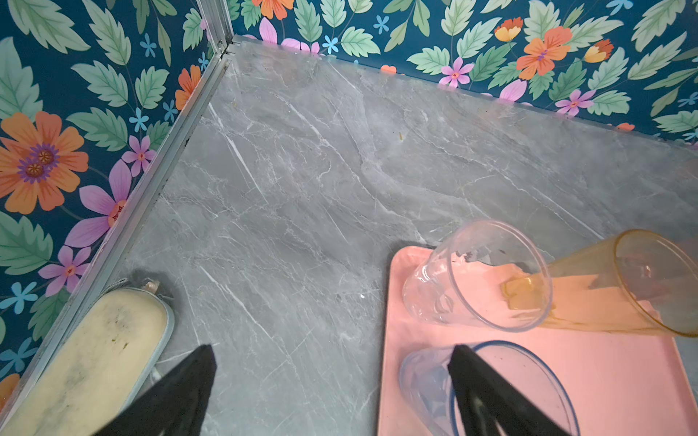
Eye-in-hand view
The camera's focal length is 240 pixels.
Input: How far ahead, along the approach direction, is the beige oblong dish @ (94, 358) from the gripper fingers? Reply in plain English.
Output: Approximately 0.080 meters.
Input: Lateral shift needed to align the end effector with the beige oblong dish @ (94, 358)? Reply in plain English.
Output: It comes to 0.218 meters to the left.
